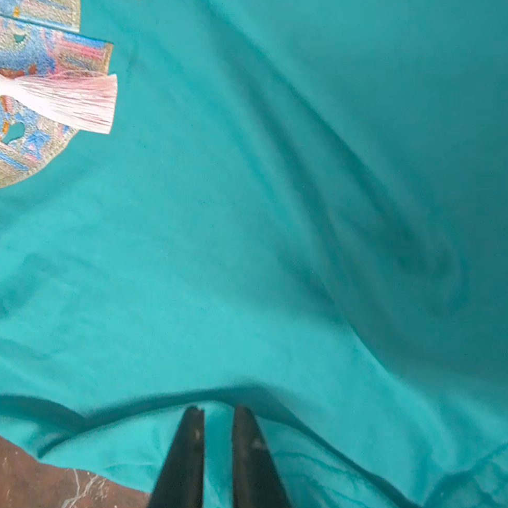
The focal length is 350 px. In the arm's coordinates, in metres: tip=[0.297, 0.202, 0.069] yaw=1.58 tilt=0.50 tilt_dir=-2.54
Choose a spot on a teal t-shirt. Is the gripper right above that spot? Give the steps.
Teal t-shirt: pixel (377, 229)
Going straight down, the gripper lands at: (249, 343)
Error right in the picture ≈ 0.047 m
Error up in the picture ≈ 0.045 m
Picture right, in the arm's axes = (cos(yaw), sin(yaw)) = (cos(1.58), sin(1.58)) = (-0.009, 1.000)
Picture up, in the arm's axes = (-sin(yaw), cos(yaw)) = (-1.000, -0.009)
Move = error right · picture right + error up · picture up = 0.047 · (-0.009, 1.000) + 0.045 · (-1.000, -0.009) = (-0.045, 0.047) m
Target = tip + move = (0.297, 0.202) + (-0.045, 0.047) = (0.252, 0.249) m
Distance to move = √((-0.045)² + 0.047²) = 0.065 m
Lined up (within 0.02 m)? 0.065 ≥ 0.02, so no
